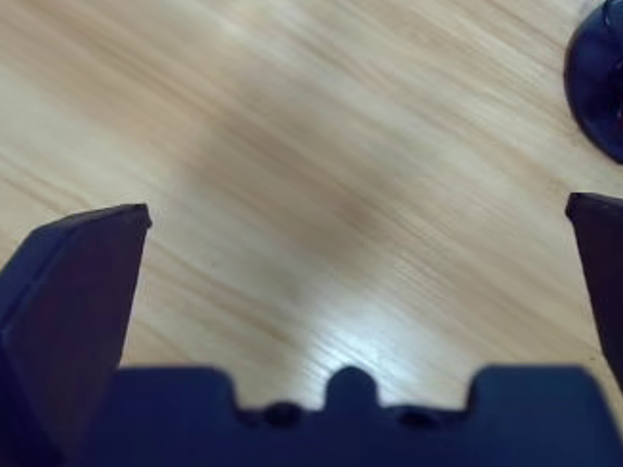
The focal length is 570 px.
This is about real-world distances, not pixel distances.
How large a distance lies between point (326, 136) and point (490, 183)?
0.320 feet

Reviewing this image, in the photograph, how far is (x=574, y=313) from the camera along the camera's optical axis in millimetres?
313

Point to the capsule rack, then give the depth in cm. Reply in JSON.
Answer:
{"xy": [601, 94], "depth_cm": 31.3}

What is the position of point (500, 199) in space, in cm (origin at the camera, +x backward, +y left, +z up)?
(-31.7, -10.8, 2.0)

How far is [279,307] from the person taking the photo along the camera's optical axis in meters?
0.306

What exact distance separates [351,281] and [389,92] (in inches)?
4.32

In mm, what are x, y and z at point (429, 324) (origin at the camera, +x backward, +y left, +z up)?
(-309, -65, -51)

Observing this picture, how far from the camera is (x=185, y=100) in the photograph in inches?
12.40

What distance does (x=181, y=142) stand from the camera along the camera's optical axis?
313mm

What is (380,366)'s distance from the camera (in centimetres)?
30.5

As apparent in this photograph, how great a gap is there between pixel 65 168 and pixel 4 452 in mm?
253

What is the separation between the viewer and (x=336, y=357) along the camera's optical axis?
12.01 inches

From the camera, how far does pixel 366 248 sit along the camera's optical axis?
311 mm

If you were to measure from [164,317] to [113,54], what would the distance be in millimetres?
145

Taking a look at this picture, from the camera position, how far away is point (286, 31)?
0.322 meters
